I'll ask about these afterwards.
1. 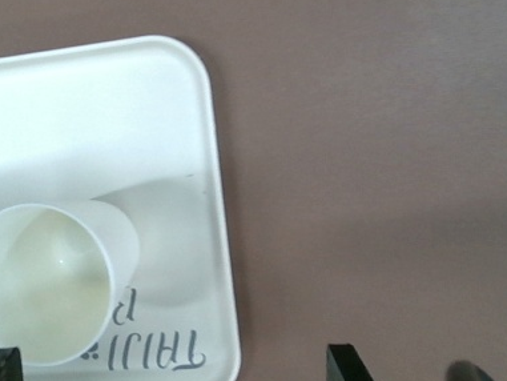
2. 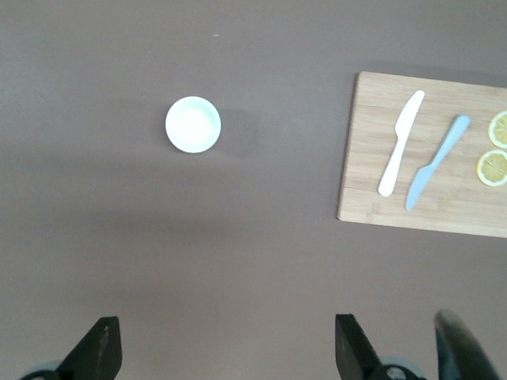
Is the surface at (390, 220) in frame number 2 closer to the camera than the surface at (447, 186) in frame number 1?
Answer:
no
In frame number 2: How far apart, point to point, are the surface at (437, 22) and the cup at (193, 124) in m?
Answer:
about 0.411 metres
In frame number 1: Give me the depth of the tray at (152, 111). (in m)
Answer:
about 0.300 metres
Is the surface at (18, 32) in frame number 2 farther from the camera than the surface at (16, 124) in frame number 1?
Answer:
yes
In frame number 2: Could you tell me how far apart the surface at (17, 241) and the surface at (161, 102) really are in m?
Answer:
about 0.338 metres
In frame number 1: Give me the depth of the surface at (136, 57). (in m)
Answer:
about 0.296 metres
